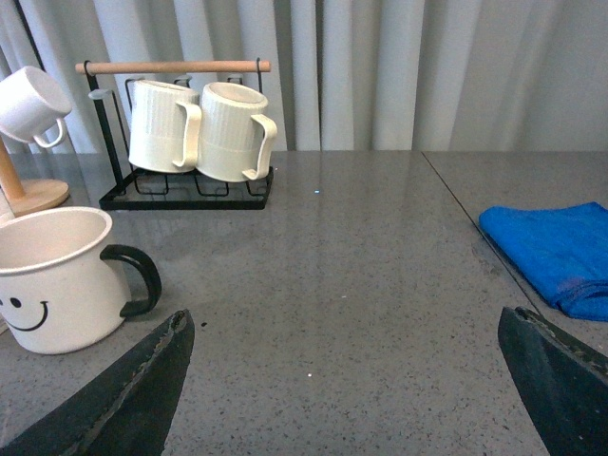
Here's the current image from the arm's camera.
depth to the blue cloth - 37 cm
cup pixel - (60, 275)
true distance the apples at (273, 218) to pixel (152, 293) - Can't see any apples
